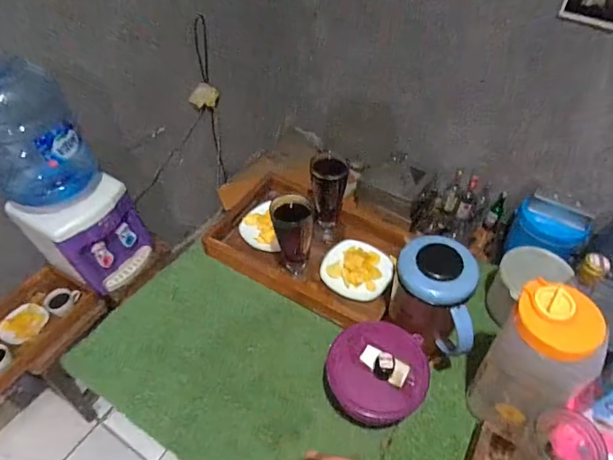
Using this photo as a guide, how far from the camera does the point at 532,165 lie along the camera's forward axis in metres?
1.747

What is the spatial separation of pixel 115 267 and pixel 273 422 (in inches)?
42.64

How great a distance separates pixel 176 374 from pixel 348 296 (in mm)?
342

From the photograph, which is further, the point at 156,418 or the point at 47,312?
the point at 47,312

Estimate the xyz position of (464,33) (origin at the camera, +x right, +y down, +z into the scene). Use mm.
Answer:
(681, -840, 1695)

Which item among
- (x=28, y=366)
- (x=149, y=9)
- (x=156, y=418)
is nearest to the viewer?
(x=156, y=418)

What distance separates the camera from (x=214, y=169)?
2.203 metres

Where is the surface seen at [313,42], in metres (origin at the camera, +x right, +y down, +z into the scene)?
(0.043, -1.025, 2.203)

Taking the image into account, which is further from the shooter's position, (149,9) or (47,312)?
(149,9)

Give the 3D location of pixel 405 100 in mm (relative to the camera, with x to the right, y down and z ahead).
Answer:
(506, -658, 2024)

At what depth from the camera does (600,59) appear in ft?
4.611

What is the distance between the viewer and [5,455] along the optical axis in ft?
5.305

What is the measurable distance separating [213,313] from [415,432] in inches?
16.38

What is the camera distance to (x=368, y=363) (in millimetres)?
598

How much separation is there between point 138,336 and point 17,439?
1.376 metres

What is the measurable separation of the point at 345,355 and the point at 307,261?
0.275m

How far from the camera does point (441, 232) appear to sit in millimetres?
1903

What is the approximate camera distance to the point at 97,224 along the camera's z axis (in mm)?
1336

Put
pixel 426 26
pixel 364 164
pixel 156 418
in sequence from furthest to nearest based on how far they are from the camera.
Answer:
pixel 364 164, pixel 426 26, pixel 156 418

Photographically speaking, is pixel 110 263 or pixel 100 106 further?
pixel 100 106

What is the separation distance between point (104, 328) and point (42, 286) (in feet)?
3.173

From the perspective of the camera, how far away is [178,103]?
1.929 m

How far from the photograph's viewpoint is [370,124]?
222.3cm
